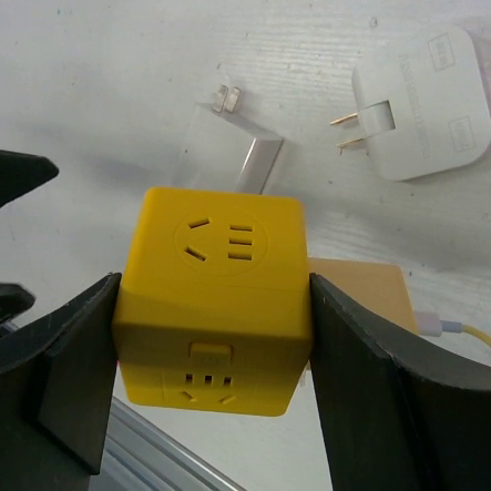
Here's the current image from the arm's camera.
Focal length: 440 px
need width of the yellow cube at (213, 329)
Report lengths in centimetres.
The yellow cube at (213, 329): about 5.6 cm.
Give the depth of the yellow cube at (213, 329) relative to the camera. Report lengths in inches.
Close to 4.8 in.
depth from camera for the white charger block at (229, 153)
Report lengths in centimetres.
I'd estimate 25.6 cm.
